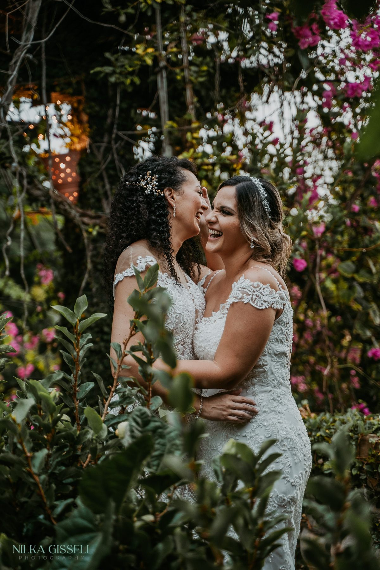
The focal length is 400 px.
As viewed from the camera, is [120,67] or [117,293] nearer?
[117,293]

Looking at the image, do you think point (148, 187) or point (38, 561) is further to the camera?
point (148, 187)

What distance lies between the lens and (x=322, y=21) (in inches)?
117

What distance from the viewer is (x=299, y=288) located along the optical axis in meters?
3.93

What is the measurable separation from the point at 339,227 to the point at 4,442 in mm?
3069

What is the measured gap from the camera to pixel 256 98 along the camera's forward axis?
3615 millimetres

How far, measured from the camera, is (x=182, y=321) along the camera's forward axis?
1985mm

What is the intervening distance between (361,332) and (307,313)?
58cm

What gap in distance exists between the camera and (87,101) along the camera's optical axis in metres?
3.54

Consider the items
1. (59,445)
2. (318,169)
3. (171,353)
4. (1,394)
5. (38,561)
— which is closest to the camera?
(171,353)

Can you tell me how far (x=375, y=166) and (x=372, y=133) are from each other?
137 inches

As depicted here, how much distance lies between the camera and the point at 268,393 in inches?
71.1

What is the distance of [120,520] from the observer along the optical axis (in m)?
0.57

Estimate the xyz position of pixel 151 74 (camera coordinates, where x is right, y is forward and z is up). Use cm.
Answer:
(-33, 344, 183)

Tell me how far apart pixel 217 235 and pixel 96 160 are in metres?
2.02

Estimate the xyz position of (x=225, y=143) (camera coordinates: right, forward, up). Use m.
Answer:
(0.30, 3.30, 1.17)

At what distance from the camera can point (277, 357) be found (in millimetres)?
1852

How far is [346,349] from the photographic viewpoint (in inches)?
161

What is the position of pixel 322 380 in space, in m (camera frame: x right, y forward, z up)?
(1.37, 4.12, -0.99)

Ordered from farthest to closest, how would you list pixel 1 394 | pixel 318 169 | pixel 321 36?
pixel 318 169, pixel 321 36, pixel 1 394

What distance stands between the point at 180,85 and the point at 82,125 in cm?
95

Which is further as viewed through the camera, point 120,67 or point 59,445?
point 120,67

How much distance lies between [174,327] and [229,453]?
1322mm
